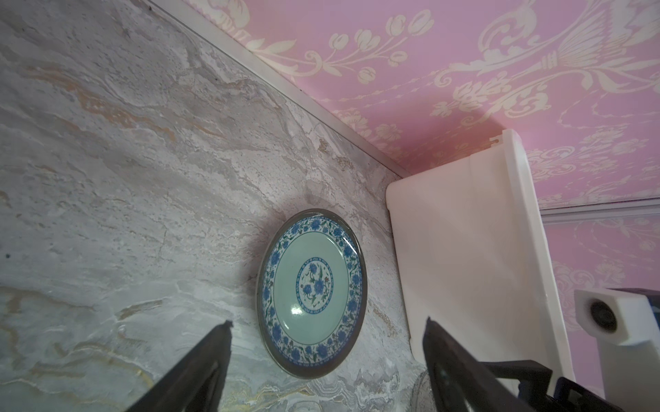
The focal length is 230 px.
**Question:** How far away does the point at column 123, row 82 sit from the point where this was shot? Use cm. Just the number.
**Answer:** 16.3

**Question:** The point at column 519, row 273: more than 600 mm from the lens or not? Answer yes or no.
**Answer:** no

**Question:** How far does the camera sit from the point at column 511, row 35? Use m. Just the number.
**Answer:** 0.231

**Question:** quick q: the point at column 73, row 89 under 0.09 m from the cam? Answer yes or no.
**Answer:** no

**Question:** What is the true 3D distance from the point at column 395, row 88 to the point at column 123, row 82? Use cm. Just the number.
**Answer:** 27.7

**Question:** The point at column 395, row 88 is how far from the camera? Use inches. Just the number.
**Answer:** 11.9

